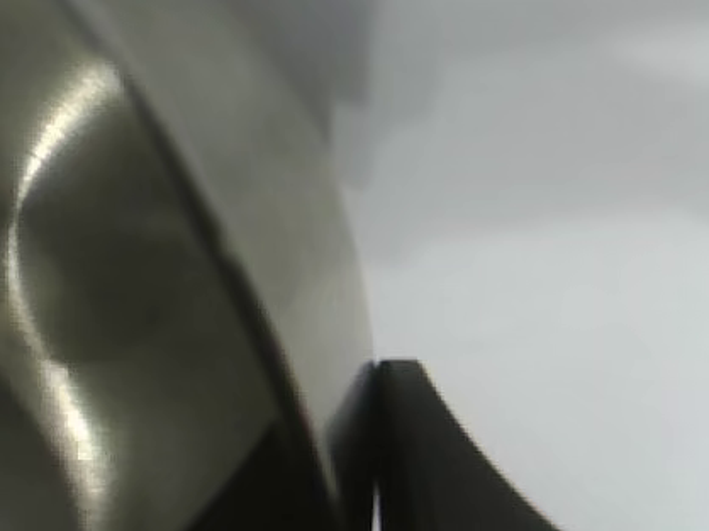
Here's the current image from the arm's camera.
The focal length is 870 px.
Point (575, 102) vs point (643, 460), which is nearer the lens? point (575, 102)
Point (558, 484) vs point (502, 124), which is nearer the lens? point (502, 124)
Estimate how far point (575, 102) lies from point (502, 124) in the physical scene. Estimated: 14 millimetres.
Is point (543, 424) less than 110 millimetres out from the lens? no
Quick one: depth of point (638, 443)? It's 189 millimetres away.
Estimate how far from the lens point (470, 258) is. It's about 183 millimetres away.
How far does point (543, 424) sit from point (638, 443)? The distance is about 20 millimetres.
